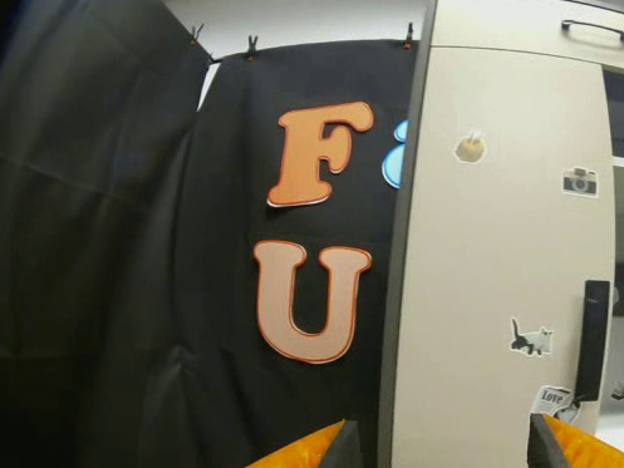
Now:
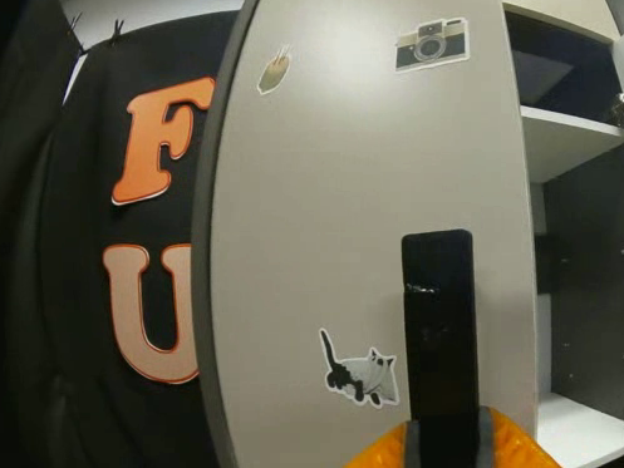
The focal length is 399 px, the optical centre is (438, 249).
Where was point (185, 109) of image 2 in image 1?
[342, 129]
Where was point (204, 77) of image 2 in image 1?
[357, 101]
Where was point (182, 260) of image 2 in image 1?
[345, 261]
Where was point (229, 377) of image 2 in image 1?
[407, 358]
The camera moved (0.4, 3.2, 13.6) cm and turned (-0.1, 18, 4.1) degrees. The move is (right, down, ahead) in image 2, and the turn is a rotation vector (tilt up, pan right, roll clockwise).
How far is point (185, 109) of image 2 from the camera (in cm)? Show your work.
Match in image 1: (342, 129)
Lens distortion: too large to triangulate
Depth by eye ≈ 75.5 cm
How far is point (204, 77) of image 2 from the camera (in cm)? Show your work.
Match in image 1: (357, 101)
Lens distortion: too large to triangulate
Depth by eye ≈ 77.1 cm
